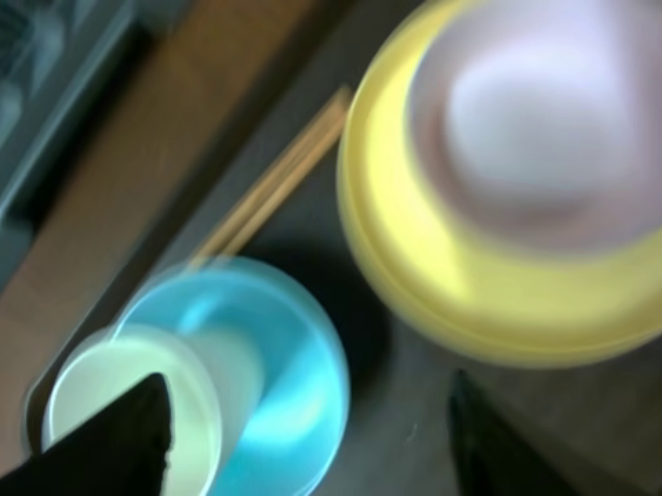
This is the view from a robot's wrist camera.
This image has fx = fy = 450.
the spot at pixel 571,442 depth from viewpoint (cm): 23.1
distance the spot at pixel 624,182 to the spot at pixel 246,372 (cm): 20.3
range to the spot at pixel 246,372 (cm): 21.1
